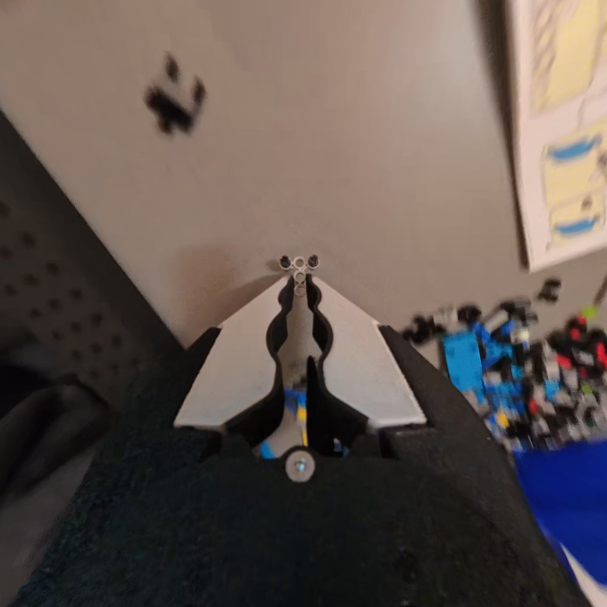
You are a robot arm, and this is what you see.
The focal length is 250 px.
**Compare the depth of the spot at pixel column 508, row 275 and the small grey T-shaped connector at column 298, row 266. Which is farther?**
The spot at pixel column 508, row 275

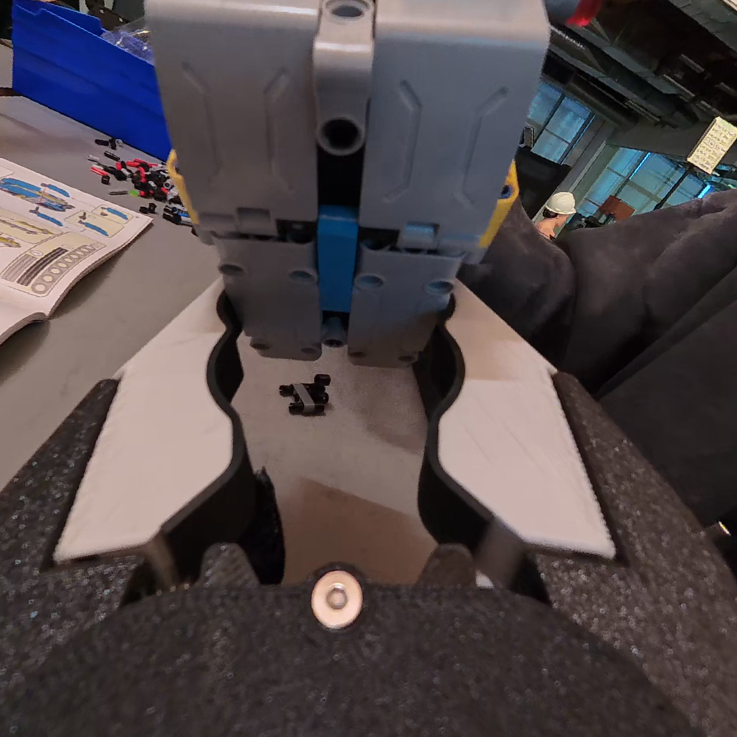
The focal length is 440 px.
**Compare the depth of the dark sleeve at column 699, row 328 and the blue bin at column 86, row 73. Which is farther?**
The blue bin

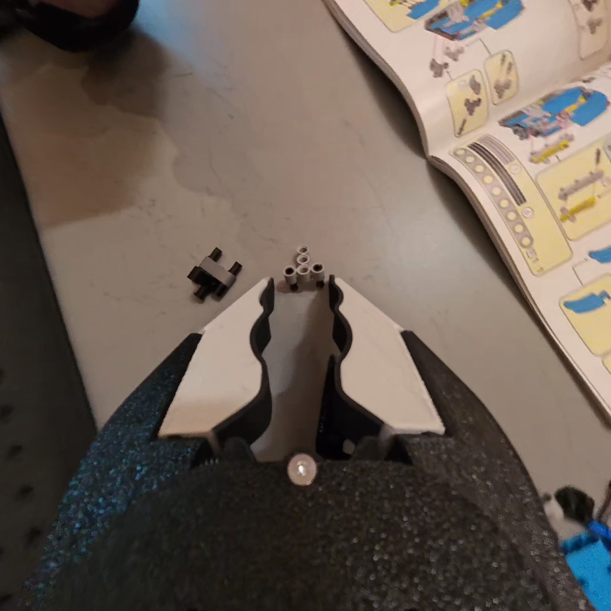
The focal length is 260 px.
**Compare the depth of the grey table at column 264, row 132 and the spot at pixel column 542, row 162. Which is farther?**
The grey table at column 264, row 132

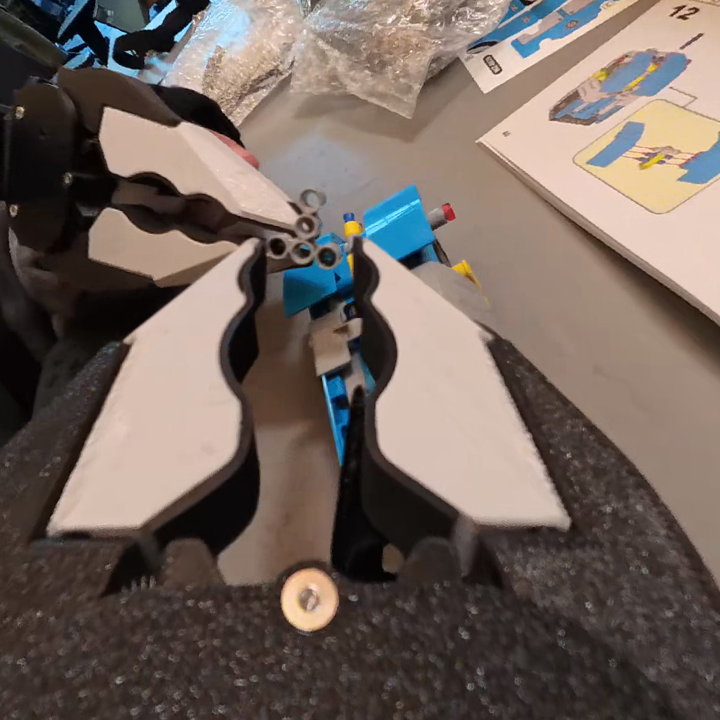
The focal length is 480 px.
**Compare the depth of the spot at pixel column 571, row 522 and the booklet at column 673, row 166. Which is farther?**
The booklet at column 673, row 166

